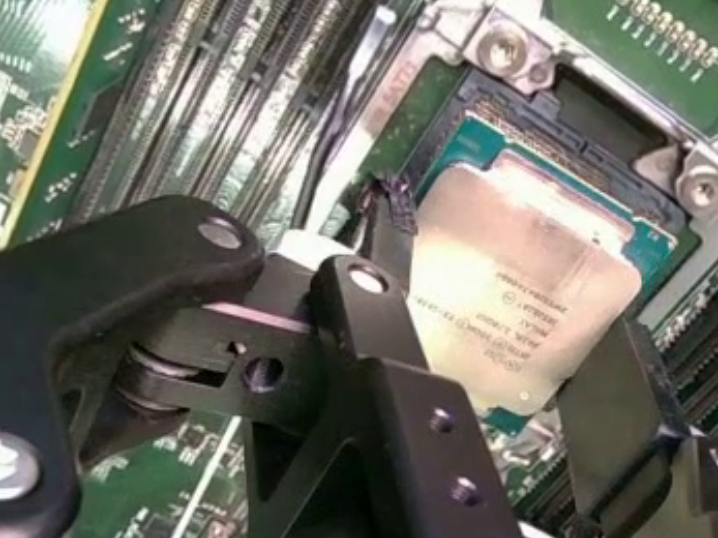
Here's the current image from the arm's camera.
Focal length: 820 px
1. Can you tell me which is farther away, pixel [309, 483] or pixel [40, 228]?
pixel [40, 228]
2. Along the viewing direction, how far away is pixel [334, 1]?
14.9 cm
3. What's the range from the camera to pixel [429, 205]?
14.6 cm
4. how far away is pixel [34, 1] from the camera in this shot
15.7 cm
